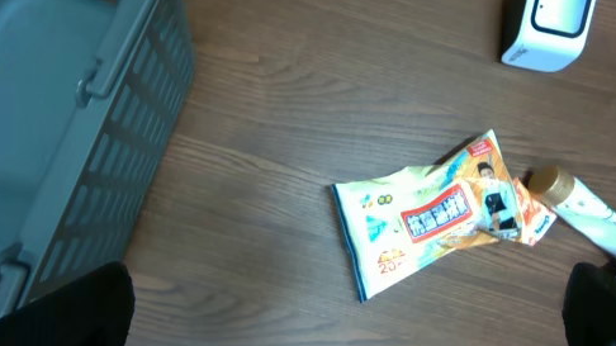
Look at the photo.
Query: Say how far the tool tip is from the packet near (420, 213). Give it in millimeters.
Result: That's about 393 mm.
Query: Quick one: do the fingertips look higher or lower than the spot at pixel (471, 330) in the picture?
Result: The fingertips are higher in the picture.
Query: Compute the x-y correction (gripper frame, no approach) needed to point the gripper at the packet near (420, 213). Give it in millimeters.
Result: Move the gripper 90 mm to the right and 212 mm down.
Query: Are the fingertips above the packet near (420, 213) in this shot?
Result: No.
